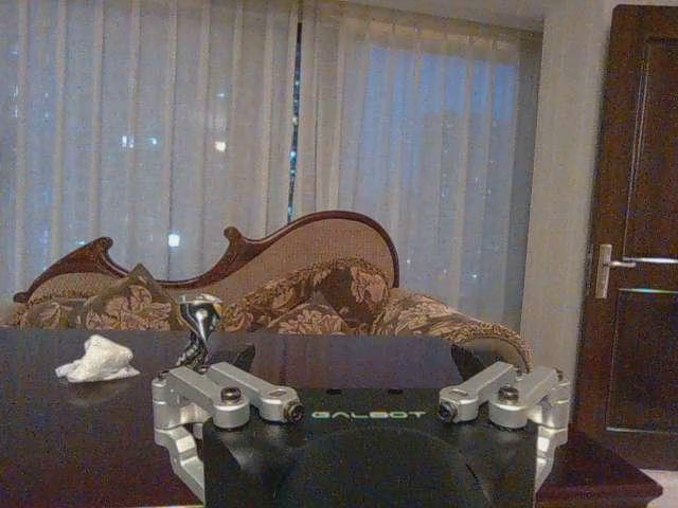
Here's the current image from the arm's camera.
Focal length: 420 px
Looking at this photo, is the spot at pixel x=444, y=91 or the spot at pixel x=463, y=325 farther from where the picture was taken?
=> The spot at pixel x=444, y=91
Please compare the spot at pixel x=558, y=484 and the spot at pixel x=412, y=102 and say which is nearer to the camera.
=> The spot at pixel x=558, y=484
How far off is the spot at pixel x=145, y=31 from whoever took this picture?
=> Approximately 2.36 m
What depth would a depth sensor at the camera report for the spot at pixel x=420, y=201?
=> Approximately 2.74 m
Depth to the spot at pixel x=485, y=264, please.
=> Approximately 2.82 m
